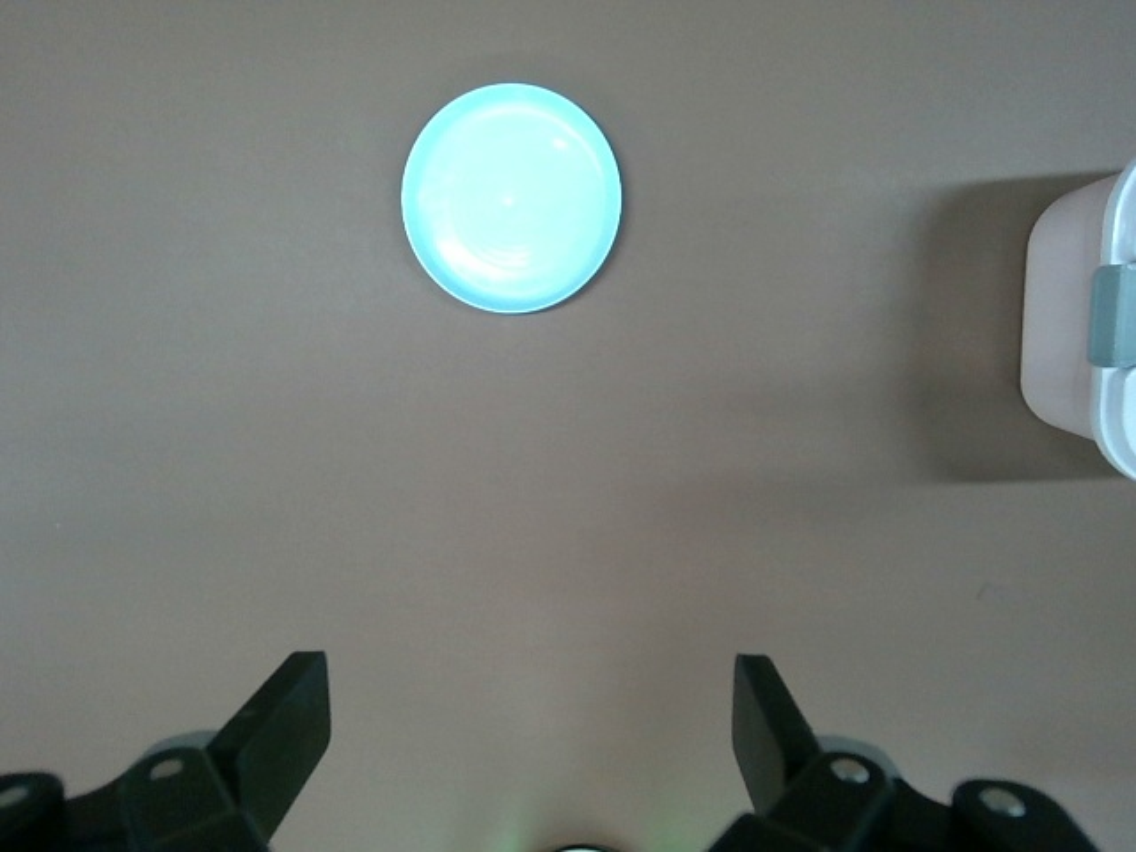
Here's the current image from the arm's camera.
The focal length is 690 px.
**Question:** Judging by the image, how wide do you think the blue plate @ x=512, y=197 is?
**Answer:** Around 0.187 m.

